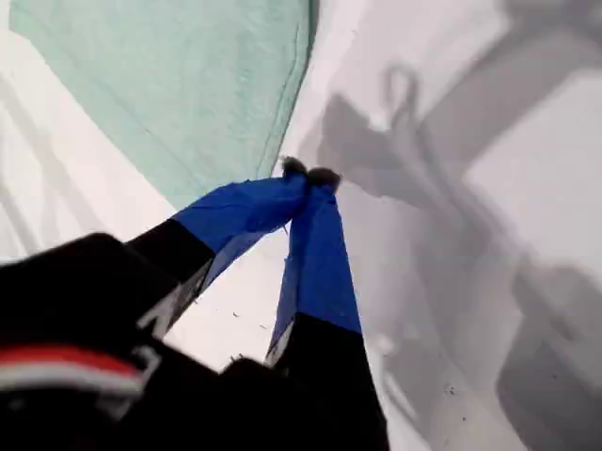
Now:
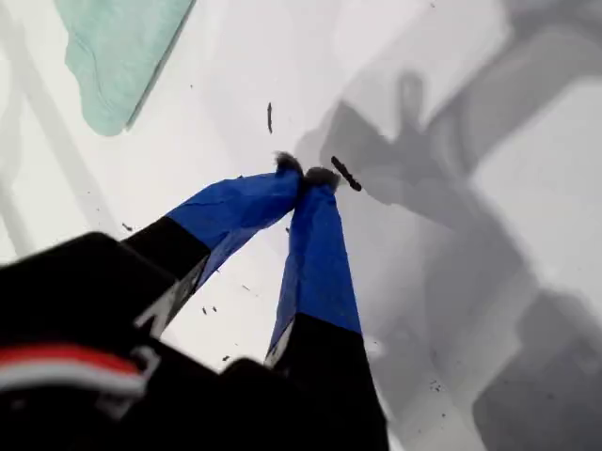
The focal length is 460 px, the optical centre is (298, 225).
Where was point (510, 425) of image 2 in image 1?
[529, 414]
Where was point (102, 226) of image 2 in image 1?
hidden
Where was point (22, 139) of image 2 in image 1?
[61, 233]
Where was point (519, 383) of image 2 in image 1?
[525, 366]
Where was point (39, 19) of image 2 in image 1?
[63, 124]
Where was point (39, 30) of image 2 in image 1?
[64, 134]
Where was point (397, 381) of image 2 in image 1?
[413, 391]
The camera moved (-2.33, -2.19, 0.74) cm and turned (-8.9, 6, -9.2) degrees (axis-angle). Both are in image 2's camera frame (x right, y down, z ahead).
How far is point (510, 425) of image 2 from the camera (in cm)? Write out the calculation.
Same point in image 1: (529, 414)
Lens distortion: small
With the camera's turn undone = (529, 414) rotated by (8.9, -6, 9.2) degrees = (437, 356)
Disparity in x = 437 - 510 = -73 px
Pixels from centre = 437 - 298 = 139 px
Depth = (focal length × move right - pixels from centre × move ahead) / disparity = (460 × (-2.33) - 139 × 0.74) / (-73) = (-1071.8 - 102.86) / (-73) = -1174.66 / (-73) = 16.1 cm
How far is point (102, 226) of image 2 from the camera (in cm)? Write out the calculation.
Same point in image 1: hidden, so can't triangulate
Depth by eye ≈ 32.4 cm
